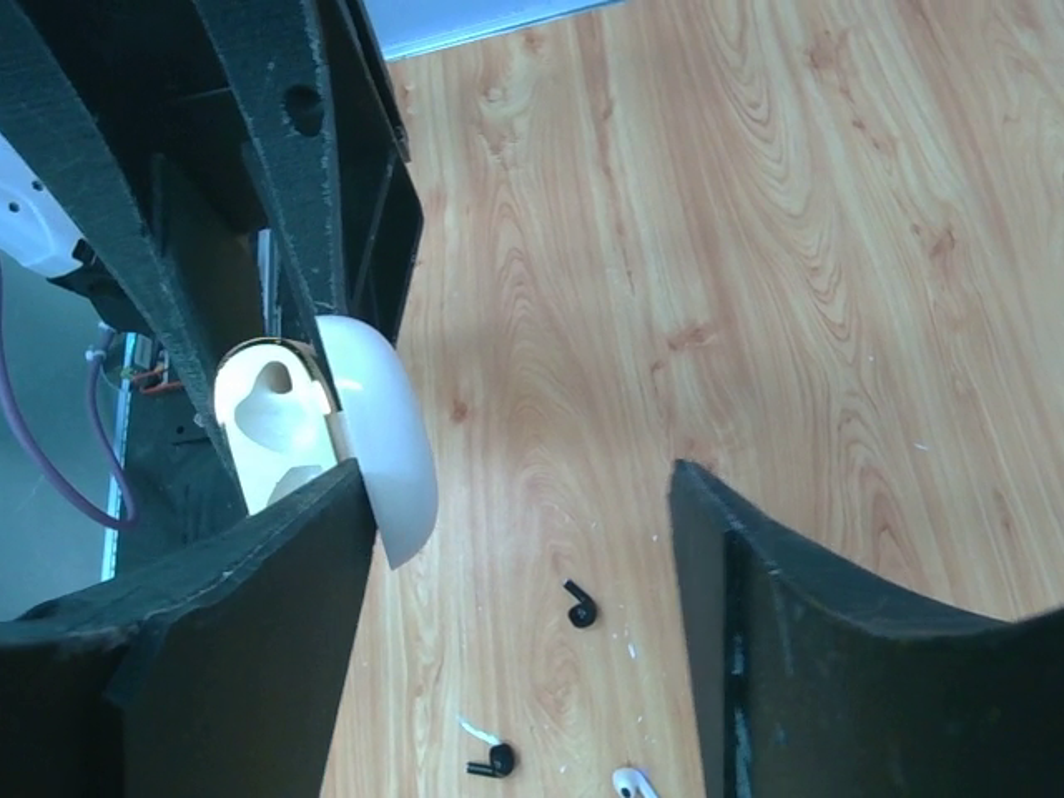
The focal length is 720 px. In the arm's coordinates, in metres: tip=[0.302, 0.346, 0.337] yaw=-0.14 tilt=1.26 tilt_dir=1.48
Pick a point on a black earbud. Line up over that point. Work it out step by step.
Black earbud: at (584, 614)
Where the gripper would land: (616, 610)
Offset right in the picture ~ -0.019 m
Offset up in the picture ~ -0.002 m
Picture right, in the arm's axes = (cos(yaw), sin(yaw)) = (cos(-0.14), sin(-0.14)) = (0.990, -0.140)
Picture up, in the arm's axes = (-sin(yaw), cos(yaw)) = (0.140, 0.990)
Move = offset right * picture right + offset up * picture up = -0.019 * (0.990, -0.140) + (-0.002) * (0.140, 0.990) = (-0.019, 0.001) m
New position = tip + move = (0.302, 0.346) + (-0.019, 0.001) = (0.283, 0.347) m
Length of the move = sqrt((-0.019)**2 + 0.001**2) = 0.019 m
Lined up before the move (within 0.02 m)? 0.019 < 0.02, so yes
